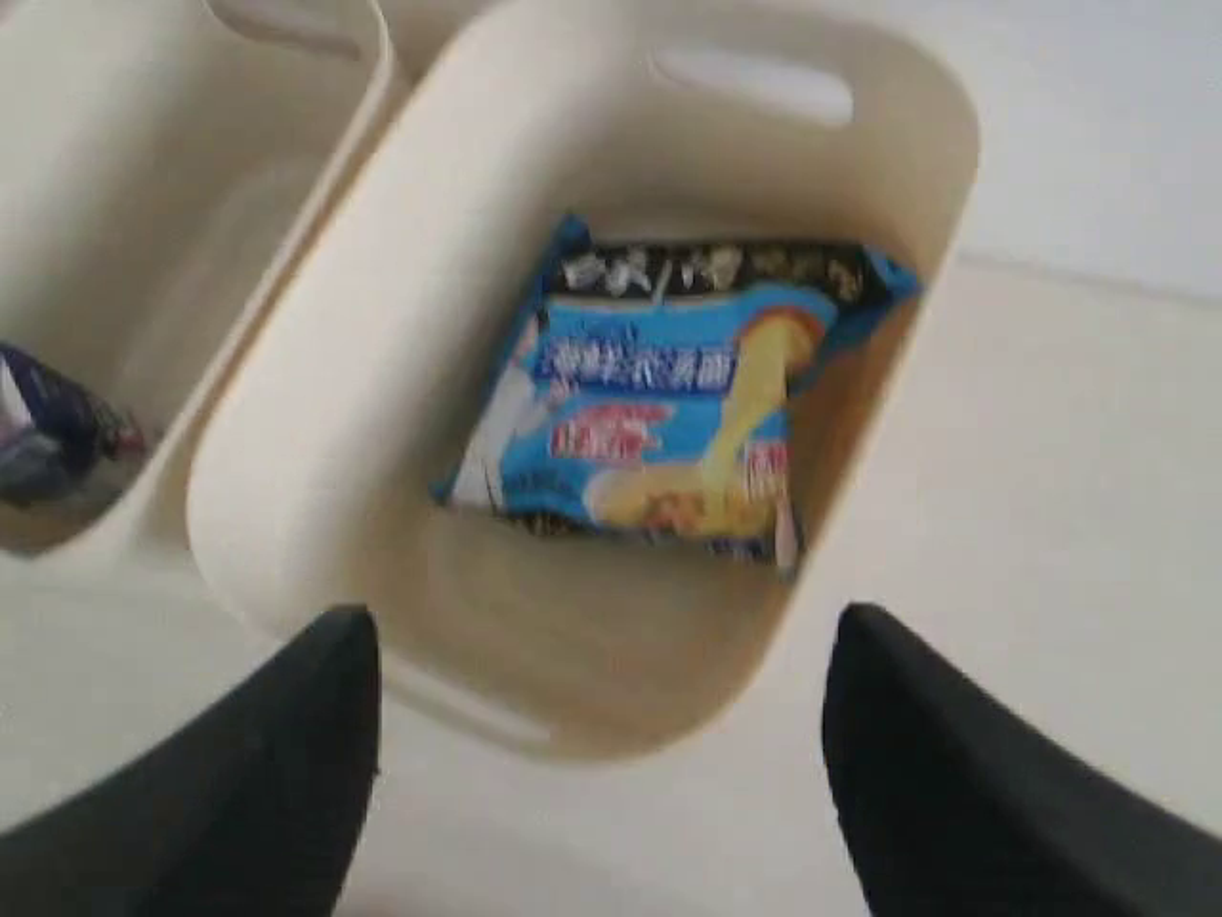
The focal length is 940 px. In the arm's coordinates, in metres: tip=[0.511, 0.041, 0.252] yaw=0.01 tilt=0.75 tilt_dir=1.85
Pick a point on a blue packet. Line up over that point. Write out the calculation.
Blue packet: at (655, 358)
Spot straight below the gripper: (749, 742)
Offset right in the image ≈ -0.024 m
Offset up in the image ≈ 0.125 m
Image right, in the arm's axes = (cos(yaw), sin(yaw)) = (cos(0.01), sin(0.01)) = (1.000, 0.010)
Image up, in the arm's axes = (-sin(yaw), cos(yaw)) = (-0.010, 1.000)
Move = offset right · image right + offset up · image up = -0.024 · (1.000, 0.010) + 0.125 · (-0.010, 1.000) = (-0.025, 0.125) m
New position = tip + move = (0.511, 0.041) + (-0.025, 0.125) = (0.486, 0.166) m
Distance to move = √((-0.025)² + 0.125²) = 0.127 m
Lined up to begin with (within 0.02 m)? 0.127 ≥ 0.02, so no
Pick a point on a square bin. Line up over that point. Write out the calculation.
Square bin: at (642, 115)
Spot straight below the gripper: (749, 742)
Offset right in the image ≈ -0.028 m
Offset up in the image ≈ 0.226 m
Image right, in the arm's axes = (cos(yaw), sin(yaw)) = (cos(0.01), sin(0.01)) = (1.000, 0.010)
Image up, in the arm's axes = (-sin(yaw), cos(yaw)) = (-0.010, 1.000)
Move = offset right · image right + offset up · image up = -0.028 · (1.000, 0.010) + 0.226 · (-0.010, 1.000) = (-0.030, 0.226) m
New position = tip + move = (0.511, 0.041) + (-0.030, 0.226) = (0.481, 0.267) m
Distance to move = √((-0.030)² + 0.226²) = 0.228 m
Lined up to begin with (within 0.02 m)? 0.228 ≥ 0.02, so no
